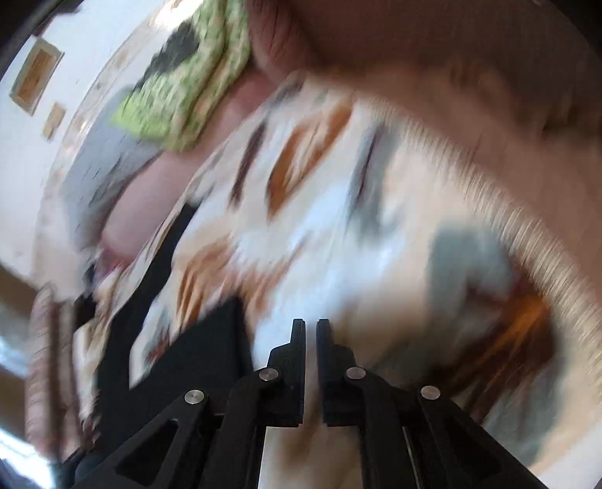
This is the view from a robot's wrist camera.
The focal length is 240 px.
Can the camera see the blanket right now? yes
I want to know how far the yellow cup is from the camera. can't see any yellow cup
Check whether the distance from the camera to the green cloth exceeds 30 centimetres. yes
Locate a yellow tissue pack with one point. no yellow tissue pack in this image
